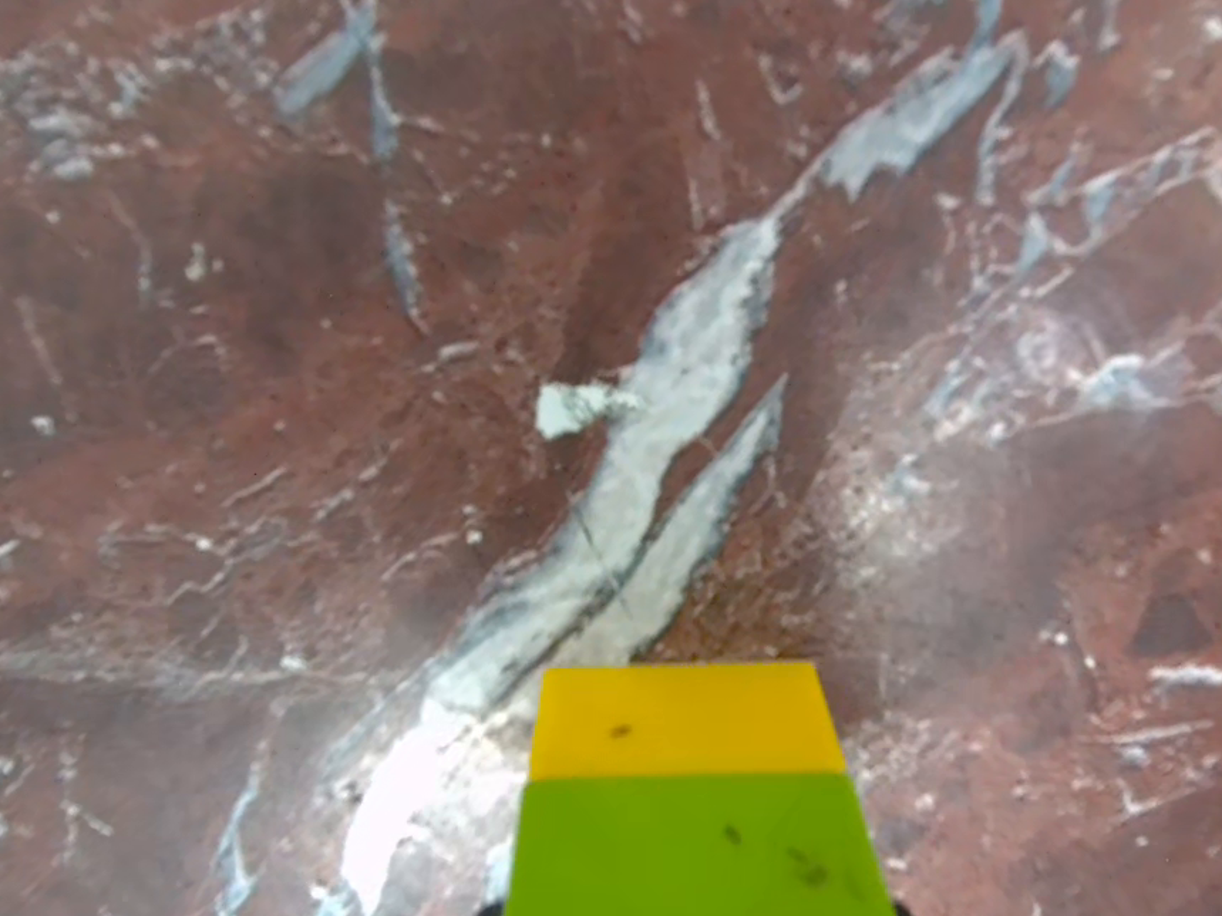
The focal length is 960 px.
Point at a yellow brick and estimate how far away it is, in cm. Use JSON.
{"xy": [628, 723], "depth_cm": 9.3}
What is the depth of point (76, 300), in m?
0.10
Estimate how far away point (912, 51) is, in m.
0.09
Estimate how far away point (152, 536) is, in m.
0.10
